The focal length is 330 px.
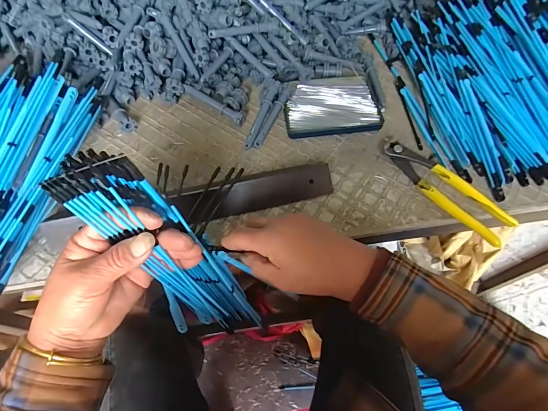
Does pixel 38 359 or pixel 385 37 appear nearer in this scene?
pixel 38 359

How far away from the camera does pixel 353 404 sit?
428 mm

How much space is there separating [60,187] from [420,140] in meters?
0.402

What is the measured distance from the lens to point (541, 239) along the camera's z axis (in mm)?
764

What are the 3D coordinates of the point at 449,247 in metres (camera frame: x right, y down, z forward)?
(0.436, 0.104, 0.827)

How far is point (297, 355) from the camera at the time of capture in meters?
0.995

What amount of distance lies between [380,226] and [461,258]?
576 mm

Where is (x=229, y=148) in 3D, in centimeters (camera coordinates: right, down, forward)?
(-5.8, -7.4, 42.8)

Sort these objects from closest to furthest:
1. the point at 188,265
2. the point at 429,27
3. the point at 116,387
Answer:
the point at 188,265 → the point at 116,387 → the point at 429,27

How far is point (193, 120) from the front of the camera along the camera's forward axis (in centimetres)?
44.9

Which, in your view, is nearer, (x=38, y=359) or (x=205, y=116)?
(x=38, y=359)

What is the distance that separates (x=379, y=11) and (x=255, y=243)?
0.448 meters

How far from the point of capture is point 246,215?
1.256ft

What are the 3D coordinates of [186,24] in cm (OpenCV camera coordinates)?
(-11.9, -24.7, 45.1)

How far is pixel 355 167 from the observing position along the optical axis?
415mm

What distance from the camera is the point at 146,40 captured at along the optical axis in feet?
1.464

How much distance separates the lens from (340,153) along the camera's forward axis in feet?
1.392

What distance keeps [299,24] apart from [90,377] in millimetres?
510

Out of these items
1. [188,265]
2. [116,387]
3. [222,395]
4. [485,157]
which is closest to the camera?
[188,265]

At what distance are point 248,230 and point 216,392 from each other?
83.0 centimetres

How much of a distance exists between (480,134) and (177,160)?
37.9 centimetres

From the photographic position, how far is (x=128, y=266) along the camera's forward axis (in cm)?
24.7

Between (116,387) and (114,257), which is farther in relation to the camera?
(116,387)
